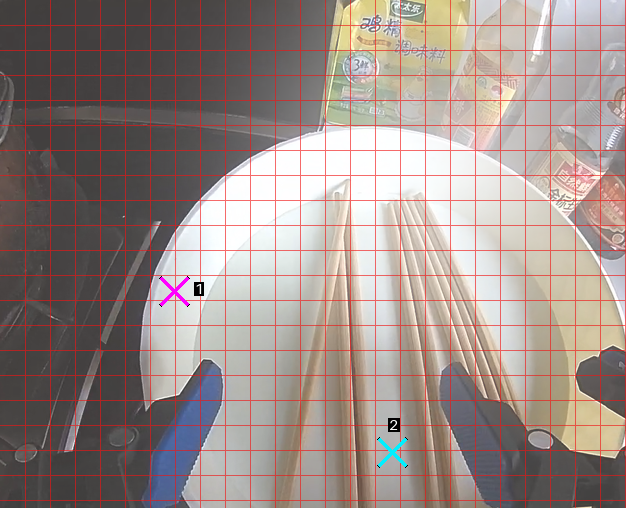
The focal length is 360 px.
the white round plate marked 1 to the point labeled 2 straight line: 147 millimeters
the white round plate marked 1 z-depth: 172 millimeters
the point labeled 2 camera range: 175 millimeters
